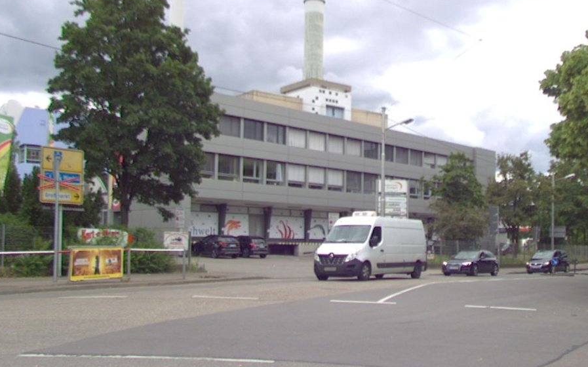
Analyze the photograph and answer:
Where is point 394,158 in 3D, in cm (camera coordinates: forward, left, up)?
(6703, -1047, 252)

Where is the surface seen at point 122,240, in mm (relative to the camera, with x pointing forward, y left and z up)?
(23768, 6085, -2012)

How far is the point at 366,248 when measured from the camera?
23.5m

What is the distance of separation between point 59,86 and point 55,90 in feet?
1.21

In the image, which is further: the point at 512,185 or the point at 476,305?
the point at 512,185

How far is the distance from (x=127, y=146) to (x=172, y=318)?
14.3 meters

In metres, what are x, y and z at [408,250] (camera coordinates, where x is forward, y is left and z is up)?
(25.86, -4.59, -2.59)

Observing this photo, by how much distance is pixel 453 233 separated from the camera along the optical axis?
153 ft

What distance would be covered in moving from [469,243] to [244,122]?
2049 cm

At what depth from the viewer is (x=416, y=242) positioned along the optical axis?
26.7 m

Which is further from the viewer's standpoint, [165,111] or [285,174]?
[285,174]

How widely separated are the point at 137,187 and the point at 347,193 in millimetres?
41996

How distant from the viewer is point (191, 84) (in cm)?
2660

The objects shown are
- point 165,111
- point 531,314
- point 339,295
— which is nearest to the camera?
point 531,314

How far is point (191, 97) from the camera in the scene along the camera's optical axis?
25.2 meters

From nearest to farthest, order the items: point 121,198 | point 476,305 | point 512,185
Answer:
point 476,305 → point 121,198 → point 512,185

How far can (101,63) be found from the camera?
2827 cm

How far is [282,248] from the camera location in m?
59.4

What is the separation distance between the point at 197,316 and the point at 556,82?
21.5 m

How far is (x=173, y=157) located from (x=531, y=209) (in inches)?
1639

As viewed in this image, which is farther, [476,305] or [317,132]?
[317,132]

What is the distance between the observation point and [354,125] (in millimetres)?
62995

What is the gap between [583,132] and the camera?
58.4ft
